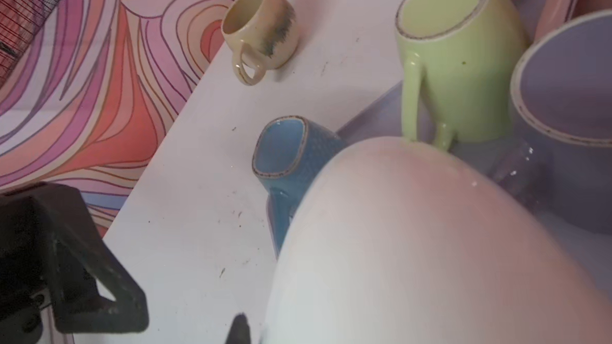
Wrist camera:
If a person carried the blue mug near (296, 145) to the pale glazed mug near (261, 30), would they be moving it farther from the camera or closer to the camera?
farther
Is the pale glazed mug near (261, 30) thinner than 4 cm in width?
no
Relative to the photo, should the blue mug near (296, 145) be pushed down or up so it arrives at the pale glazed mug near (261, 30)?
up
